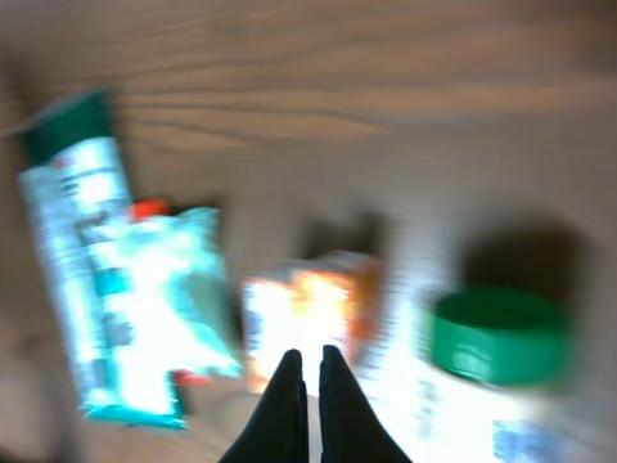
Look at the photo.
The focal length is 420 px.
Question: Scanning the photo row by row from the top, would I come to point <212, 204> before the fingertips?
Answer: yes

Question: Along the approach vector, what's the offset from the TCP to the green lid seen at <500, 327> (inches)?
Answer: 2.7 inches

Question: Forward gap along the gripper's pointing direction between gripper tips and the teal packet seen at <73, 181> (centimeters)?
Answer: 26.2 centimeters

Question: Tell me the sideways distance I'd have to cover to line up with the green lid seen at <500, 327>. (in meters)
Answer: 0.081 meters to the right

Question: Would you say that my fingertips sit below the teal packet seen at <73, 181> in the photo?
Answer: yes

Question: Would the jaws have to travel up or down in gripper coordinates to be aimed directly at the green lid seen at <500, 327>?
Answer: down

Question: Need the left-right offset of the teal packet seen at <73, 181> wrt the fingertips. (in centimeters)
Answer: 19.6 centimeters to the left

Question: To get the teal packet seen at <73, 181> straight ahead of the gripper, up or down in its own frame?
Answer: down

